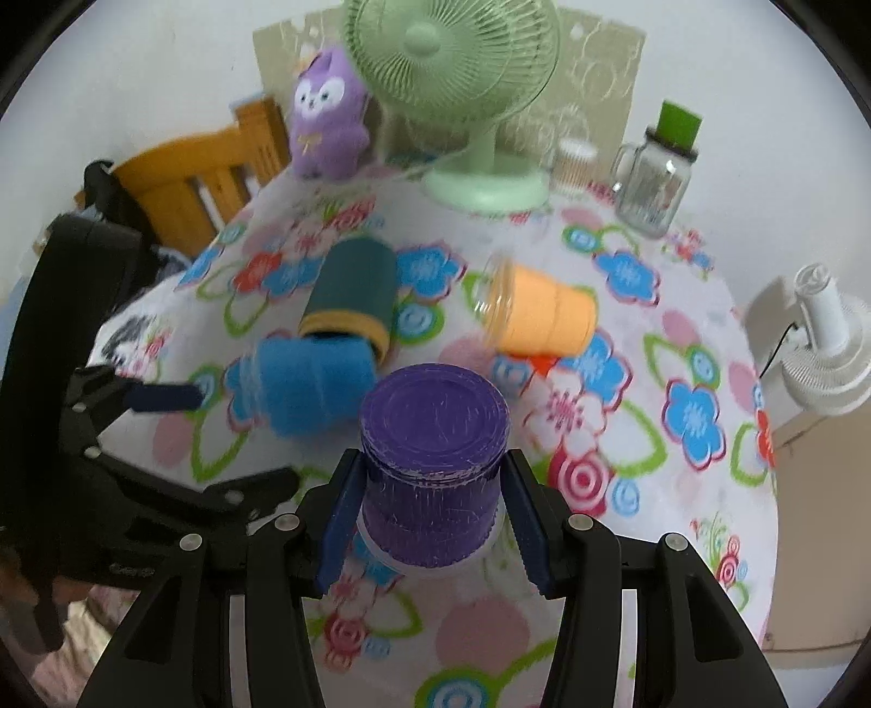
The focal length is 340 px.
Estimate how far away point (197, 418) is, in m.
0.238
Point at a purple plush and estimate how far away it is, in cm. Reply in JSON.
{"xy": [327, 131], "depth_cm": 36.5}
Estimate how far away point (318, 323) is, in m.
0.212
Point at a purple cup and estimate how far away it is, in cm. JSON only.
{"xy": [434, 423], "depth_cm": 10.3}
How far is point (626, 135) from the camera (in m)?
0.347
